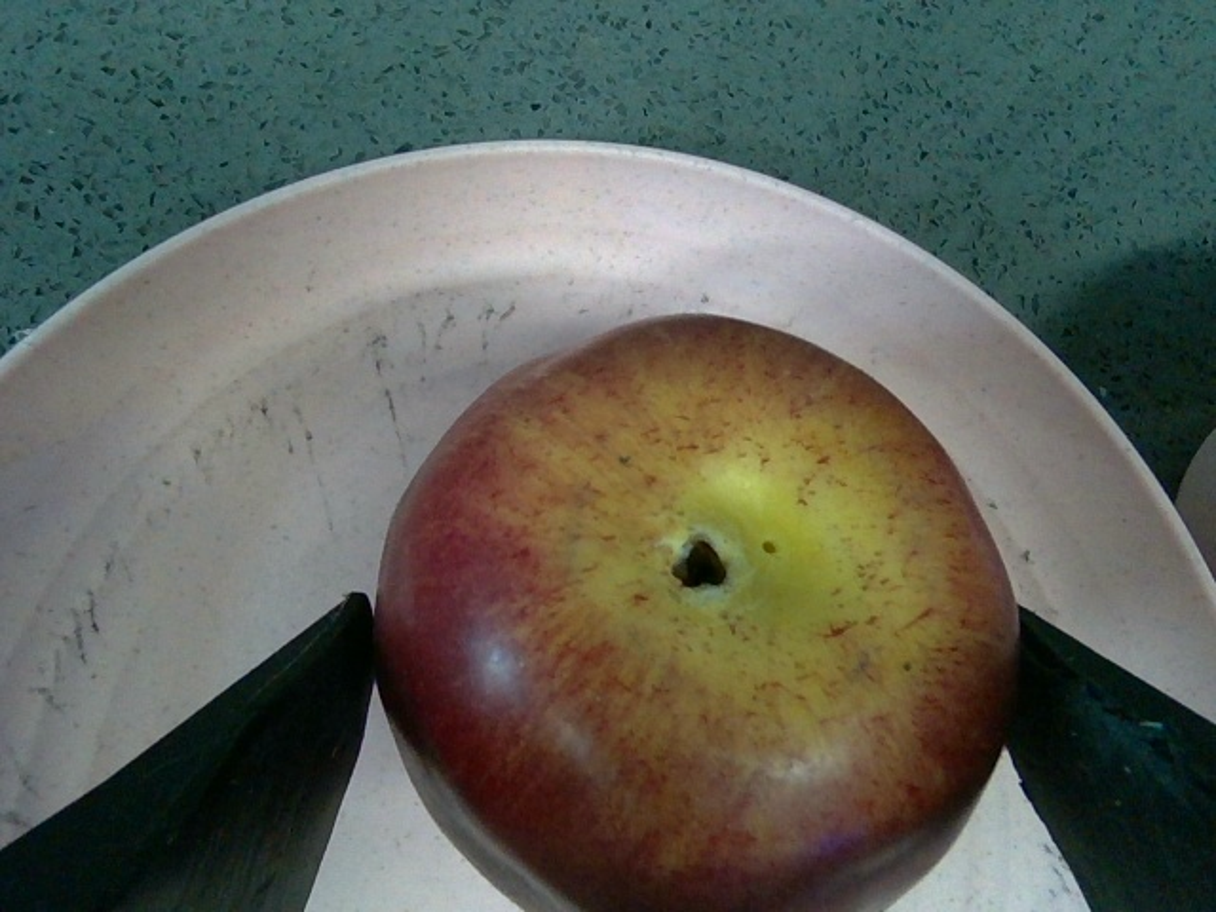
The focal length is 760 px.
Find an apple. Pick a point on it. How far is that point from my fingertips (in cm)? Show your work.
Where the fingertips would meet: pixel (672, 626), depth ~ 10.2 cm
Apple: pixel (698, 612), depth ~ 7.4 cm
Forward = object depth - fingertip depth = 7.4 - 10.2 = -2.8 cm
Right of the fingertips ~ 0.0 cm
Down from the fingertips ~ -0.7 cm
Distance = sqrt(forward**2 + right**2 + down**2) = sqrt((-2.8)**2 + 0.0**2 + (-0.7)**2) = 2.9 cm
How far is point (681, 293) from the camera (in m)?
0.15
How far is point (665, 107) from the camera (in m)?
0.17
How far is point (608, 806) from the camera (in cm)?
6.8
